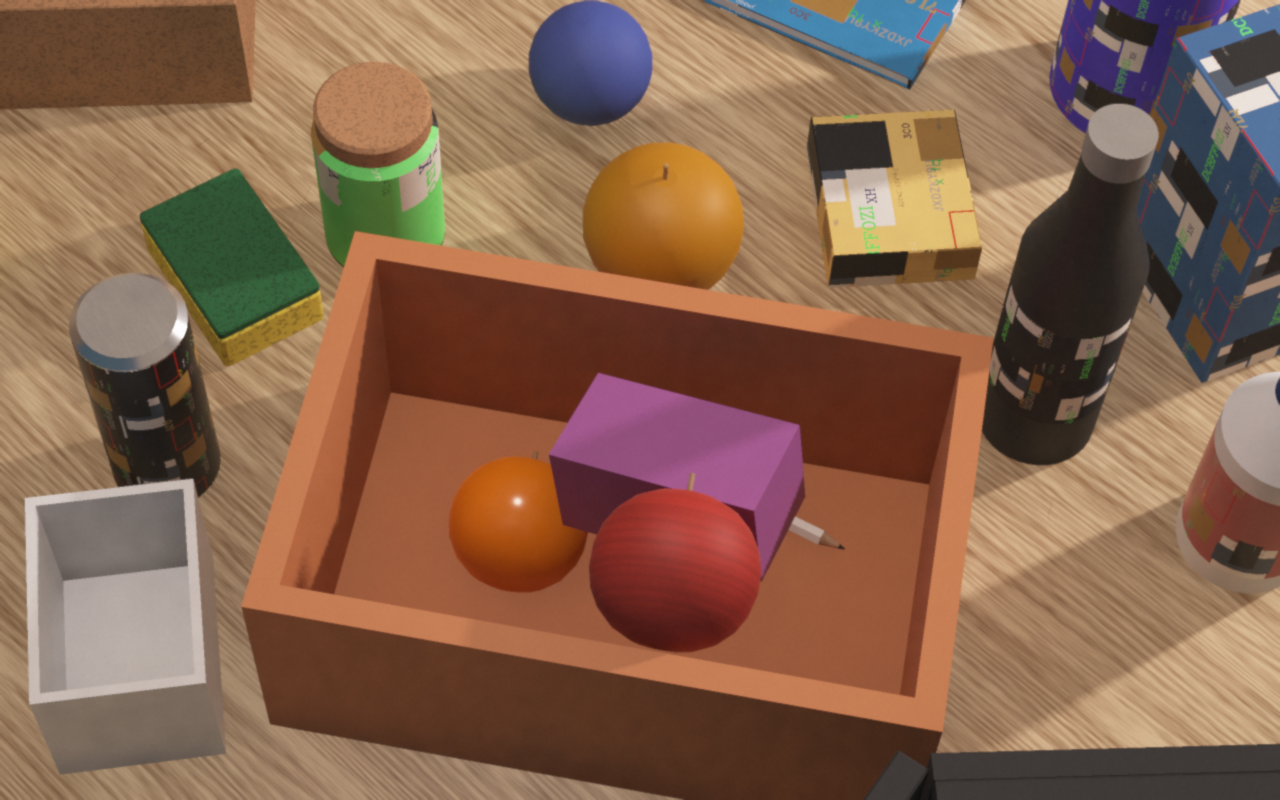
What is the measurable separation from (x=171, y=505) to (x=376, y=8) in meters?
0.368

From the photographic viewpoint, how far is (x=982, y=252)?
51.15 inches

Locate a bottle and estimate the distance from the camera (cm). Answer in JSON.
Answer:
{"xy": [1072, 298], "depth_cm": 111.1}

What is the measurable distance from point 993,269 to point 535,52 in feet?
0.877

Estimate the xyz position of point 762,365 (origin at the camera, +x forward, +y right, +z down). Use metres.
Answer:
(1.157, 0.058, -0.016)

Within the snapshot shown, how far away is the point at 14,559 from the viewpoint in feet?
3.897

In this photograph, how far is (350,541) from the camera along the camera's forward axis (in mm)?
1194

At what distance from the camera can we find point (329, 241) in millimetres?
1270

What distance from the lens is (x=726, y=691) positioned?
102.9 cm

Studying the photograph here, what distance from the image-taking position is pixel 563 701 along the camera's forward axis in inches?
41.92

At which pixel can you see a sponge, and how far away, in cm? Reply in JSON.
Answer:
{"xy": [232, 266], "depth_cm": 124.3}

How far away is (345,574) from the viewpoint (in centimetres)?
118.5

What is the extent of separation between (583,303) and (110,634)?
274 mm

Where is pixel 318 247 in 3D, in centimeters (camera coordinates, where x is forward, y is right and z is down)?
(129.0, -16.9, -8.0)

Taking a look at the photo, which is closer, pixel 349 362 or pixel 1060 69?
pixel 349 362

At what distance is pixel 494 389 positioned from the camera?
1219mm

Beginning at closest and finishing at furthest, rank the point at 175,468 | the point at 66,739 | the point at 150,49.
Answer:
1. the point at 66,739
2. the point at 175,468
3. the point at 150,49

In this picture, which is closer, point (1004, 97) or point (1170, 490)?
point (1170, 490)

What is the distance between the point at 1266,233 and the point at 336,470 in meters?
0.446
